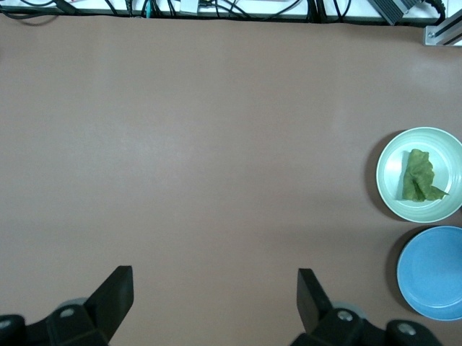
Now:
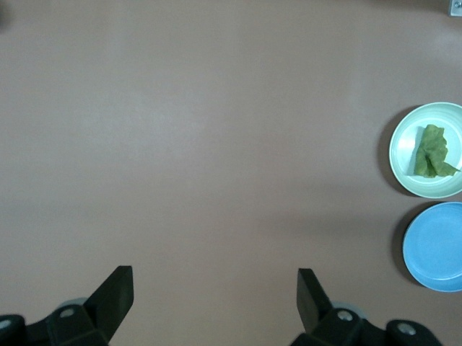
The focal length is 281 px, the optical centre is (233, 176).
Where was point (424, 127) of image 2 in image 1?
[409, 152]
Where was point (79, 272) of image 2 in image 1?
hidden
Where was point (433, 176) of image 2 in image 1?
[422, 201]
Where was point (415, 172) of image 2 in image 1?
[403, 197]
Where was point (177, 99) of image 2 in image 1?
[163, 130]
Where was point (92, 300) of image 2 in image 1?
on the gripper
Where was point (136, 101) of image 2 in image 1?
[122, 133]
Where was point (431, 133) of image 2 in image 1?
[416, 158]
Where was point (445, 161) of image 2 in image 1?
[432, 184]
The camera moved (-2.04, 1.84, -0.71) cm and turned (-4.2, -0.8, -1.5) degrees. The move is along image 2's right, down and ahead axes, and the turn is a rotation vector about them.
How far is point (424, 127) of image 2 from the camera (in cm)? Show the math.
In image 1: (409, 152)
Lens distortion: small
With the camera's turn undone = (409, 152) rotated by (4.2, 0.8, 1.5) degrees = (417, 136)
Disparity in y = 136 - 127 = 9 px, too small to triangulate
Depth ~ 59.3 cm
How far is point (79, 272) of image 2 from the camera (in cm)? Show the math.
In image 1: hidden, so can't triangulate
Depth ~ 64.0 cm
